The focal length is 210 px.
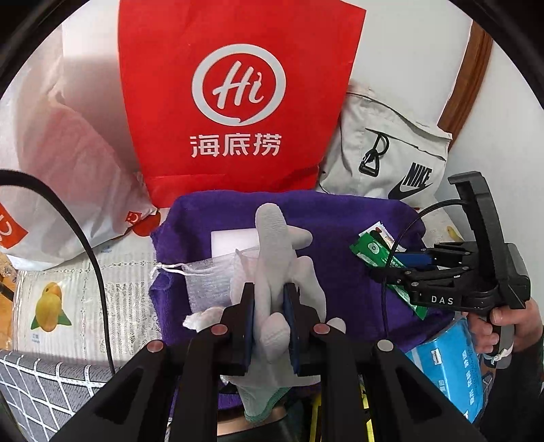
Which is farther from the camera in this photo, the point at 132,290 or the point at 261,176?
the point at 261,176

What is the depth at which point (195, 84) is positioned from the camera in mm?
140

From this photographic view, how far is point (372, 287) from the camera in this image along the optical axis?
22.6 cm

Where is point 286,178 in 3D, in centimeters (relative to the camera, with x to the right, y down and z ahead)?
(2.3, -7.3, 25.3)

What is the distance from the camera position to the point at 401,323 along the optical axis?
0.653ft

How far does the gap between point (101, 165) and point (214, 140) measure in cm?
12.8

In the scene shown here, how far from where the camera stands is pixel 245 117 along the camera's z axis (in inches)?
7.06

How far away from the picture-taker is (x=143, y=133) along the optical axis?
0.165 metres

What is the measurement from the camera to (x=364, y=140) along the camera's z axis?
0.246 meters

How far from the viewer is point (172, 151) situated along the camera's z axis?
7.55 inches

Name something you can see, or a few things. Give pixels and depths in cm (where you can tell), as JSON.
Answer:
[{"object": "blue tissue pack", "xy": [449, 367]}, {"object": "white knit glove", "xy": [272, 237], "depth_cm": 11.3}, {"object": "white foam block", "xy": [235, 241], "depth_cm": 19.8}, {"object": "white plastic bag", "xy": [68, 153]}, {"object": "purple towel", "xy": [340, 220], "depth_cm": 27.8}, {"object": "grey Nike bag", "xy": [391, 159], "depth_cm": 25.4}]

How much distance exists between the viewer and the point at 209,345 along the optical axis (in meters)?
0.068

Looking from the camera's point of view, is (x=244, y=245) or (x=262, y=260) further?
(x=244, y=245)

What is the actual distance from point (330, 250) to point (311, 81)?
7.66 inches

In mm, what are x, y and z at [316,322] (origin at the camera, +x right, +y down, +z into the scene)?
(21, 38, 85)

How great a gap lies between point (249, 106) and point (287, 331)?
0.188 metres

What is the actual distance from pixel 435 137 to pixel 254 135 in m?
0.352

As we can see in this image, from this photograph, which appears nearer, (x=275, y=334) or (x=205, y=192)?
(x=275, y=334)
